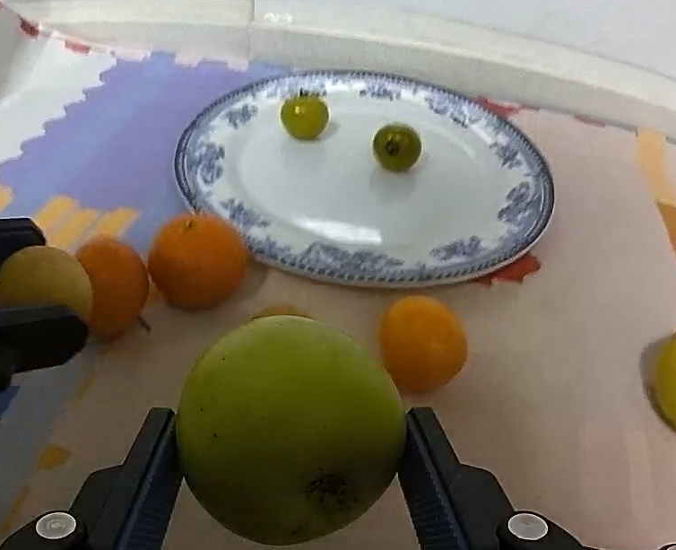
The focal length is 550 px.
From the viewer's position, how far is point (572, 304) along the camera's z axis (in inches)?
9.97

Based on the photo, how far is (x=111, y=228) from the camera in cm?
26.7

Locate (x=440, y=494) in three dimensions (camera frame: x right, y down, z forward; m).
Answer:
(0.017, 0.036, 0.084)

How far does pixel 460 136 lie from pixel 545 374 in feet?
0.603

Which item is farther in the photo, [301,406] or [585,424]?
[585,424]

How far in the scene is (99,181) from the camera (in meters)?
0.297

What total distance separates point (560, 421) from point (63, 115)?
1.220 feet

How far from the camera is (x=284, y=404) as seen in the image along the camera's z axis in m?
0.095

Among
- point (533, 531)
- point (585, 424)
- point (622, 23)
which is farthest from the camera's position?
point (622, 23)

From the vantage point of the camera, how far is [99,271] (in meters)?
0.199

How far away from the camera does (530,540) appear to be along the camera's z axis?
0.233 feet

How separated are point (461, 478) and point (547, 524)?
0.058 feet

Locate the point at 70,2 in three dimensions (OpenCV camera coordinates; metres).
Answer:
(-0.233, -0.244, 0.406)

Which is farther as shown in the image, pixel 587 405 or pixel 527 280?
pixel 527 280

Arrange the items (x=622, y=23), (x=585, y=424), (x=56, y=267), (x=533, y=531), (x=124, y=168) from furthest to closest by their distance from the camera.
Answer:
(x=622, y=23), (x=124, y=168), (x=585, y=424), (x=56, y=267), (x=533, y=531)

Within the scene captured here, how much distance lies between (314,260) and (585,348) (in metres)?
0.130

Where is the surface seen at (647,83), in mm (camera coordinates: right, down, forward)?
(241, -144, 360)

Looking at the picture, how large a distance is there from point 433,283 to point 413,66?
21.7 cm

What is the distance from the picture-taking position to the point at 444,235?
272mm

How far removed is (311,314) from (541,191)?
156 mm

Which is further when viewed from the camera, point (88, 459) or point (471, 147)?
point (471, 147)

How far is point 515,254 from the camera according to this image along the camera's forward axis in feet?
0.837

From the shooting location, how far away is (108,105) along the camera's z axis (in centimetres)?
36.8
